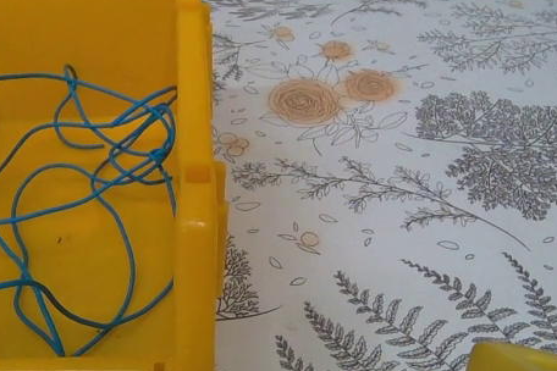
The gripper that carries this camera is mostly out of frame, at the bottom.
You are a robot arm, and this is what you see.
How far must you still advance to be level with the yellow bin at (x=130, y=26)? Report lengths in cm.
The yellow bin at (x=130, y=26): 15.4 cm.
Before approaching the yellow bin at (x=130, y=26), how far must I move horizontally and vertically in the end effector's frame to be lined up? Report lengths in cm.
Go 4.2 cm left and 4.7 cm up.
